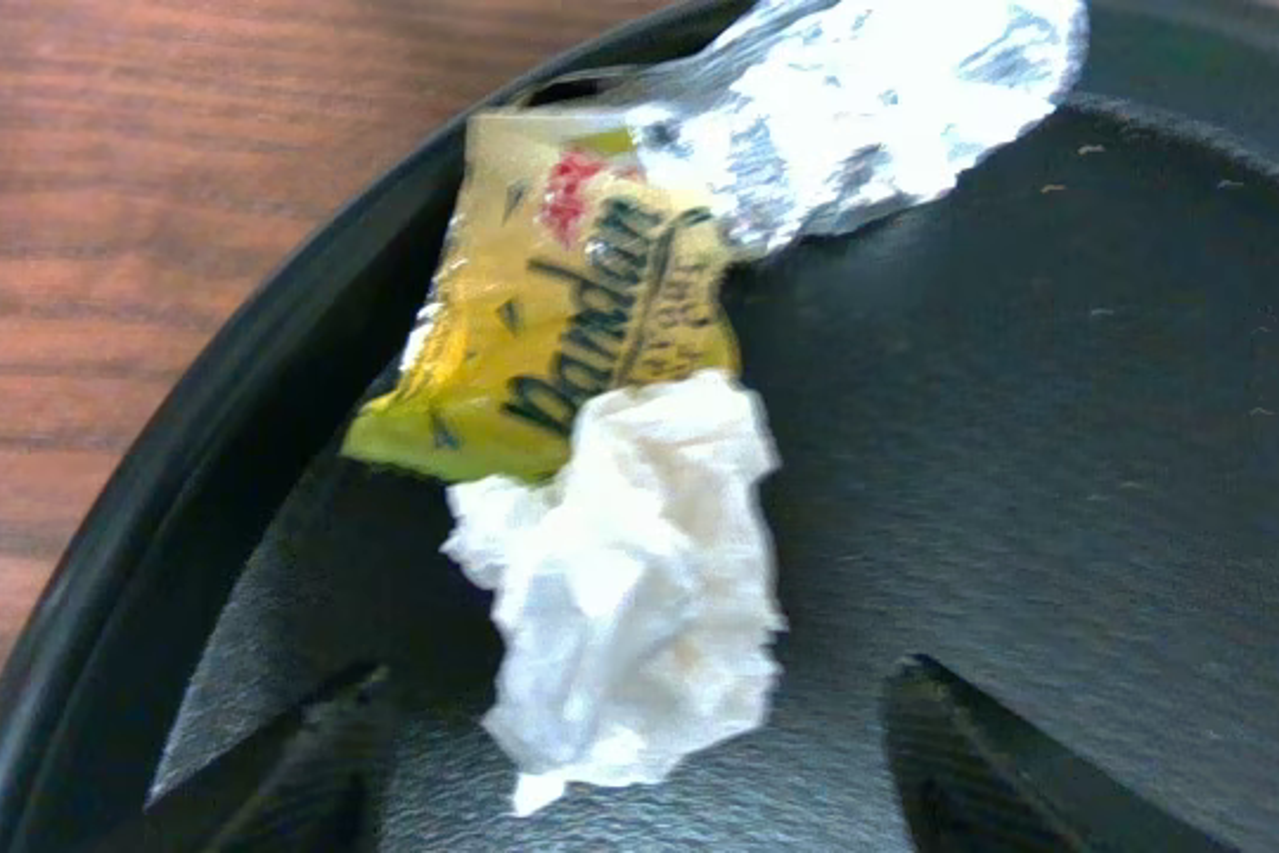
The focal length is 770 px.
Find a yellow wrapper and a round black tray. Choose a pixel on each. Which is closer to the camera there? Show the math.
Yellow wrapper: at (571, 311), depth ≈ 11.1 cm
Round black tray: at (1071, 368), depth ≈ 15.3 cm
Comparison: 11.1 < 15.3
Closer to the camera: yellow wrapper
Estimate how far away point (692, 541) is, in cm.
10.3
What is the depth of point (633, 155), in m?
0.114
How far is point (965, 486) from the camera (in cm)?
14.5
